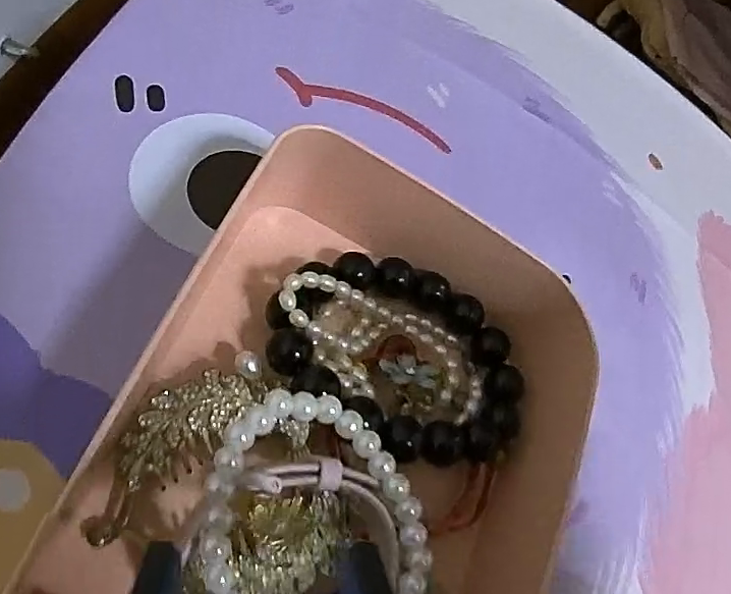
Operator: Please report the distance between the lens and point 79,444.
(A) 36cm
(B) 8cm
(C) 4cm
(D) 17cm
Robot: D
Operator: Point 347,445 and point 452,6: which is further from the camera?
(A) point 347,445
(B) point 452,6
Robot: B
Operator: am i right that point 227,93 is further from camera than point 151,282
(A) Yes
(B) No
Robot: A
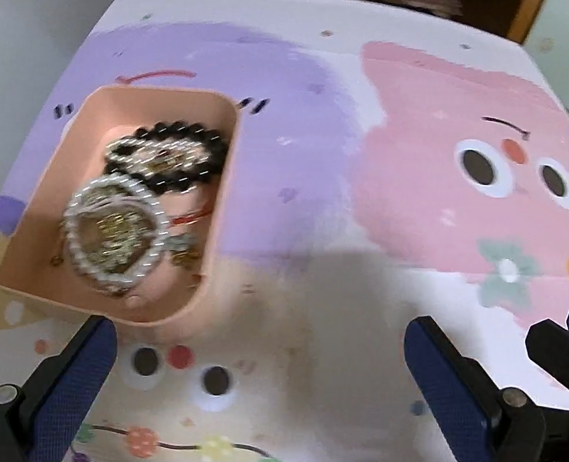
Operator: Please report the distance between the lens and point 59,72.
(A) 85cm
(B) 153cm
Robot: A
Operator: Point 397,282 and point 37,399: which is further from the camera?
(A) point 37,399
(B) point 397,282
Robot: B
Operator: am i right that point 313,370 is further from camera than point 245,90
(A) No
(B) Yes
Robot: A
